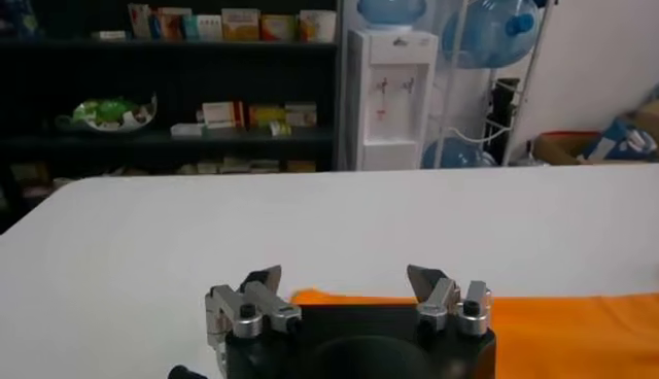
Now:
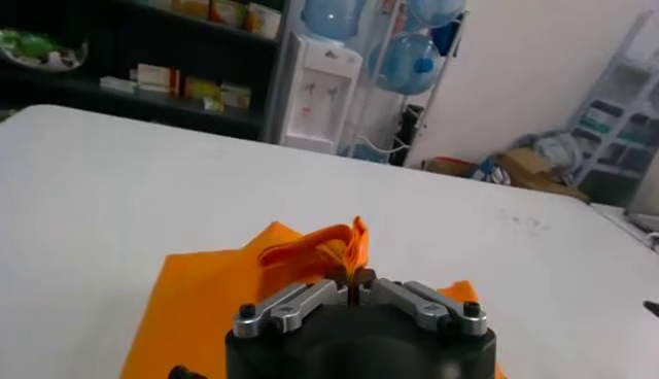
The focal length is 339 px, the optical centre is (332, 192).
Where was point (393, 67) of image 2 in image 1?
[475, 38]
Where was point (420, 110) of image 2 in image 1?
[515, 82]
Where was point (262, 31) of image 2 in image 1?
[317, 37]
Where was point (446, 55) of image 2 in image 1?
[545, 5]
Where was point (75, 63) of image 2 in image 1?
[148, 118]
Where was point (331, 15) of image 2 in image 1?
[391, 0]
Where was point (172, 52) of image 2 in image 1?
[232, 84]
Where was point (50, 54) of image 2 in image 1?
[124, 114]
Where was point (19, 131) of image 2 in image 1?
[37, 225]
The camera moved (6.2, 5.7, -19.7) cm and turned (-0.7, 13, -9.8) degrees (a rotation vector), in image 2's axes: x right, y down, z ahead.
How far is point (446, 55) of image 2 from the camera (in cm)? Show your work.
In image 1: (545, 5)
Lens distortion: small
With the camera's turn undone = (545, 5) rotated by (0.7, -13, 9.8) degrees = (476, 50)
Shift in x = 476 - 446 = 30 px
Pixels from centre = 476 - 332 = 144 px
Depth = (focal length * move right - pixels from centre * move ahead) / shift = (339 * 6.2 - 144 * (-19.7)) / 30 = (2101.8 - (-2836.8)) / 30 = 4938.6 / 30 = 164.6 cm
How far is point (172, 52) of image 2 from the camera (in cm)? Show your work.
In image 1: (232, 84)
Lens distortion: small
With the camera's turn undone = (232, 84) rotated by (0.7, -13, 9.8) degrees = (164, 45)
Shift in x = 164 - 172 = -8 px, too small to triangulate
Depth: about 163.0 cm
